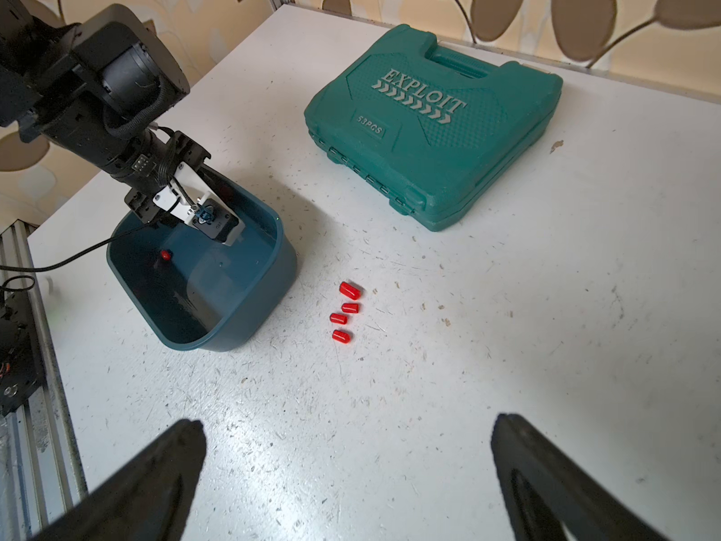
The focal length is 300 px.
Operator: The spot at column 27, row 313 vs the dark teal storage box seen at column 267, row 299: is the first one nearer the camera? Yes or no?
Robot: no
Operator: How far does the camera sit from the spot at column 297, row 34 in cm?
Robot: Estimated at 57.9 cm.
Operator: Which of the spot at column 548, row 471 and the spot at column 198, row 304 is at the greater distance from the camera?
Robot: The spot at column 198, row 304 is further away.
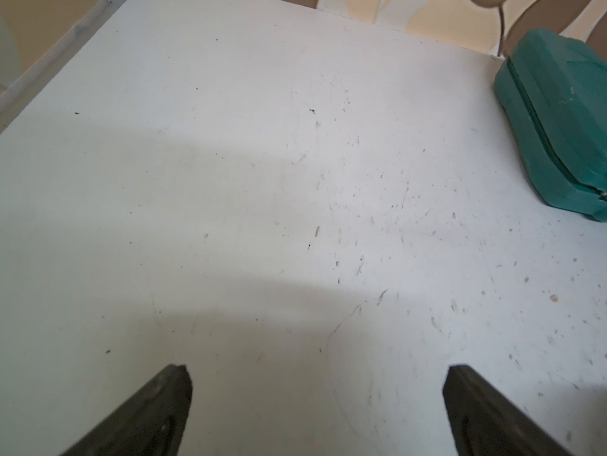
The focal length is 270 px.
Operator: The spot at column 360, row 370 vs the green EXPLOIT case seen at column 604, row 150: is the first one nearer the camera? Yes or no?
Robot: yes
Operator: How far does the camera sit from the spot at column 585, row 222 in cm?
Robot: Estimated at 21.6 cm.
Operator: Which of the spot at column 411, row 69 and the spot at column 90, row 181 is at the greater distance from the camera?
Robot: The spot at column 411, row 69 is further away.
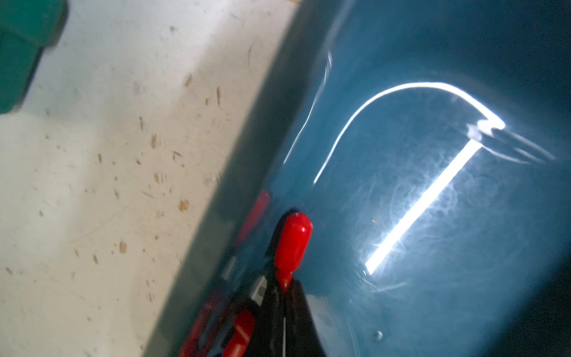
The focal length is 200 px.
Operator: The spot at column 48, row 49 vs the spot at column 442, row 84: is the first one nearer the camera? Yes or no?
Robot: no
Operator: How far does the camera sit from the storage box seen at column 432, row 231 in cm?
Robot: Estimated at 8.5 cm.
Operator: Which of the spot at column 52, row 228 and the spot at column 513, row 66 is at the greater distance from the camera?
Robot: The spot at column 52, row 228 is further away.
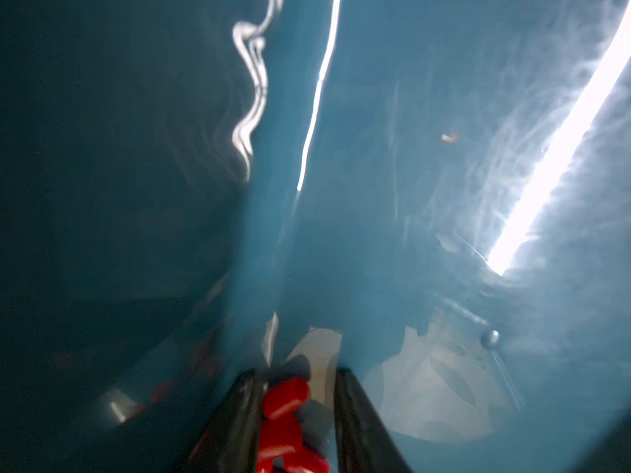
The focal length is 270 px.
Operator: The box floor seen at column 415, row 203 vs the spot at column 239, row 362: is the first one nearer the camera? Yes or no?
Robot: yes
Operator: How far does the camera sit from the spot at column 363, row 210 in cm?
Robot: Estimated at 7.5 cm.
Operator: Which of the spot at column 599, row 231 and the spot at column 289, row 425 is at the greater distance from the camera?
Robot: The spot at column 289, row 425 is further away.
